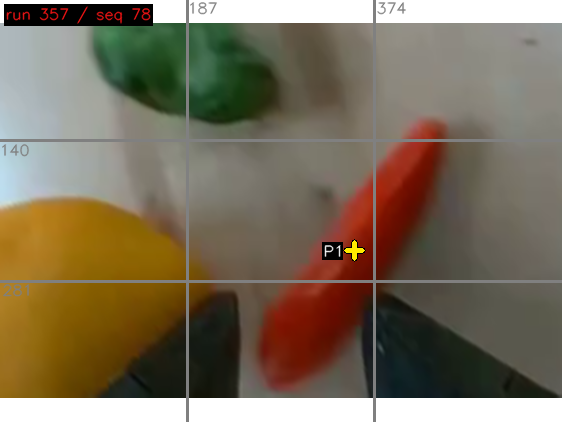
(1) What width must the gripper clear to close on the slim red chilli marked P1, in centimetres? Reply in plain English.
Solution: The slim red chilli marked P1: about 1.3 cm.
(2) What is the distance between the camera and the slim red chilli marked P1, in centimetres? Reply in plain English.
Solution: The slim red chilli marked P1 sits about 10.9 cm away.
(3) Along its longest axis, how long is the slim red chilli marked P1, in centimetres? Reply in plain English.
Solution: Roughly 5.5 cm.
